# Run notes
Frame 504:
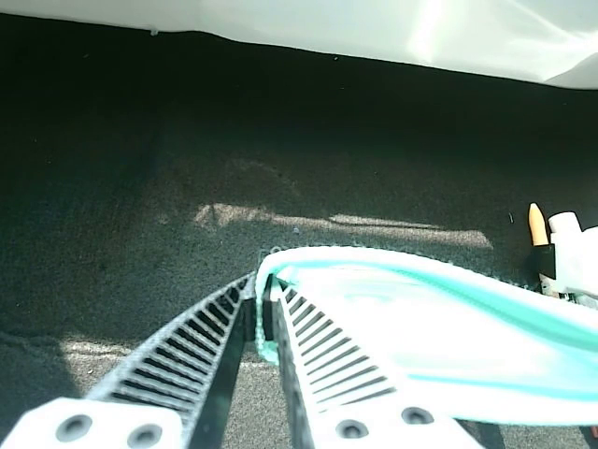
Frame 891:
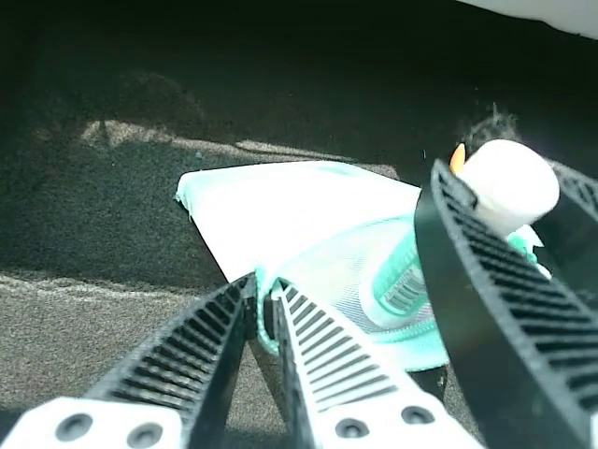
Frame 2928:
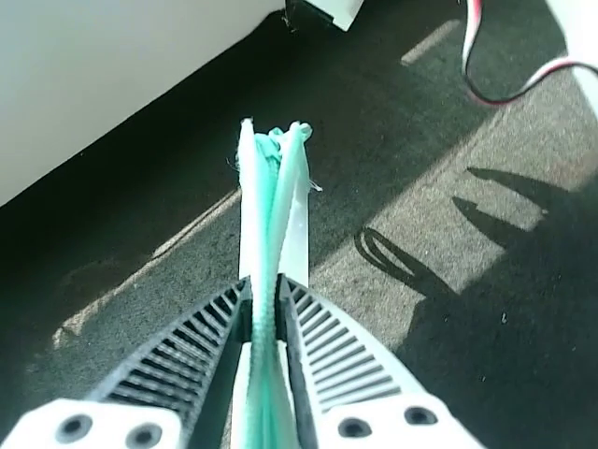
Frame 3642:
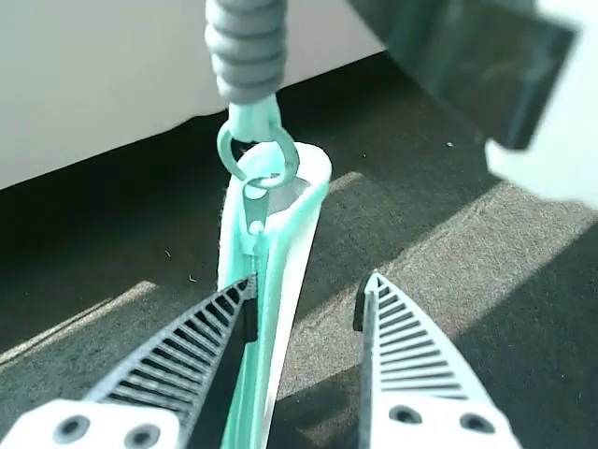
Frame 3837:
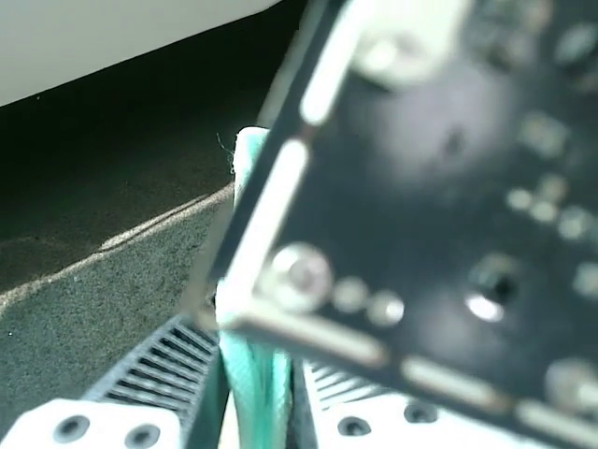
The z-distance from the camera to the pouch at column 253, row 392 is 104 mm.
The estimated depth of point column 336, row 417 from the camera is 75 mm.
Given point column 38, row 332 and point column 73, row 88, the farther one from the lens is point column 73, row 88.
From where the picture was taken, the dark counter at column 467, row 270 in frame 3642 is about 425 mm away.
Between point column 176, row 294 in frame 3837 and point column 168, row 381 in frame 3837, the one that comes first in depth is point column 168, row 381 in frame 3837.
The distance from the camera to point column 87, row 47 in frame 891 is 271 mm.
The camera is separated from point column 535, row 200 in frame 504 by 294 mm.
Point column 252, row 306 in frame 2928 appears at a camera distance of 130 mm.
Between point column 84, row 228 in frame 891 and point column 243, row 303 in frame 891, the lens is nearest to point column 243, row 303 in frame 891.
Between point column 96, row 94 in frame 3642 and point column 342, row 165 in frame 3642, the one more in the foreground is point column 96, row 94 in frame 3642.
